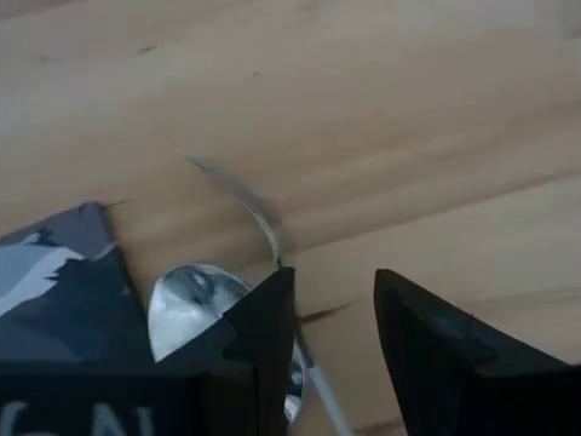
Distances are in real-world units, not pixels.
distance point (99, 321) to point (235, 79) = 9.0 cm
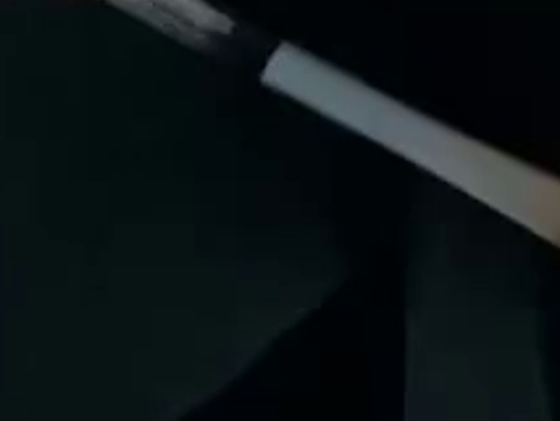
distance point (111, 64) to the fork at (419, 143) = 3.8 cm
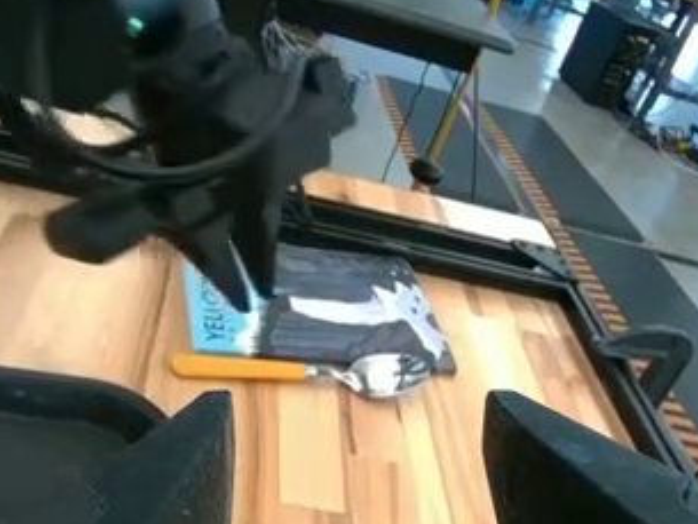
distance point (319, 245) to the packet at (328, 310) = 10.6 cm
